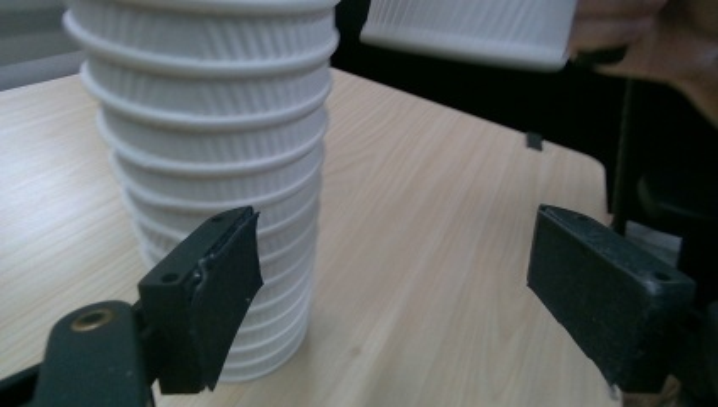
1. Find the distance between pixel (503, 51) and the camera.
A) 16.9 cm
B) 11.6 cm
B) 11.6 cm
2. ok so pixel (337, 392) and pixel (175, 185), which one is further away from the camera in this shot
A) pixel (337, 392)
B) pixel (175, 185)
A) pixel (337, 392)
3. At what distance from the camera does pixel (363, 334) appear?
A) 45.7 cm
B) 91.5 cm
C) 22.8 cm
C) 22.8 cm
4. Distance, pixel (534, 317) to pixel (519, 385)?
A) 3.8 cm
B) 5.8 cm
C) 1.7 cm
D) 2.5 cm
B) 5.8 cm
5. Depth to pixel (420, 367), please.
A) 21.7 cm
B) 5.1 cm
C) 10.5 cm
A) 21.7 cm
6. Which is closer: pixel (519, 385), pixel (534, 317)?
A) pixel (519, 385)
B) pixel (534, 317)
A) pixel (519, 385)
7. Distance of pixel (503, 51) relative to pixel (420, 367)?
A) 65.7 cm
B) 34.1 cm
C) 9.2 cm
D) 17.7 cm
D) 17.7 cm
